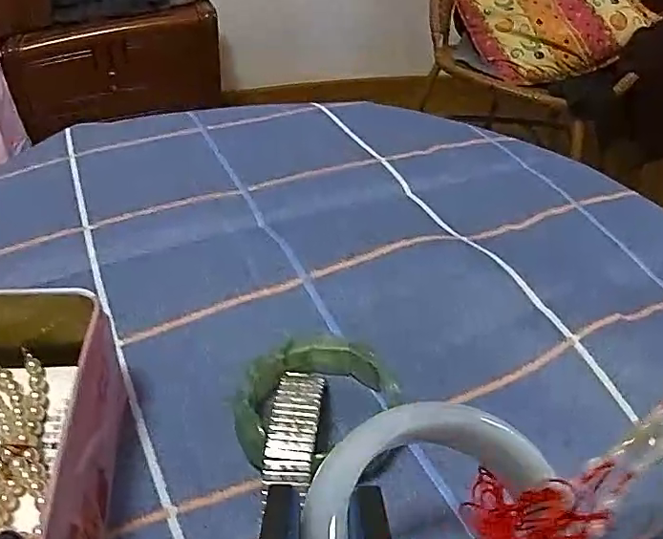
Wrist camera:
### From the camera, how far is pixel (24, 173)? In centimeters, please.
34.6 cm

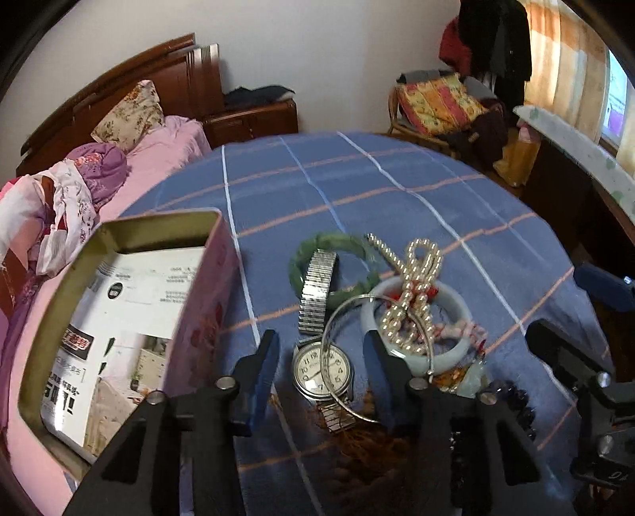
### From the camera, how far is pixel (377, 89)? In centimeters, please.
144.2 cm

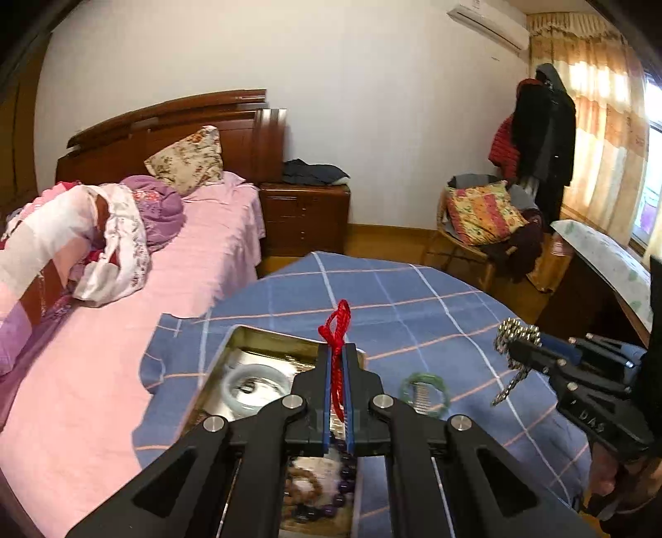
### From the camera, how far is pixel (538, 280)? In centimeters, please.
162.5 cm

